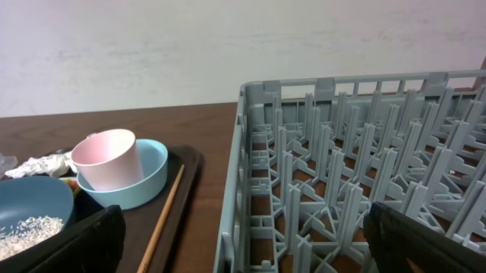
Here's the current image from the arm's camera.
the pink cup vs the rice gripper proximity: the pink cup
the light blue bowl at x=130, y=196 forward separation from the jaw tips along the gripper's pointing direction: 176 mm
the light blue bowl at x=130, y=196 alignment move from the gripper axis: 139 mm left / 128 mm down
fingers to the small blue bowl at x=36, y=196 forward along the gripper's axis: 184 mm
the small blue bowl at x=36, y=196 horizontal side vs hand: left
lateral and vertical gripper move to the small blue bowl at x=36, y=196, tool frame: 270 mm left / 135 mm down
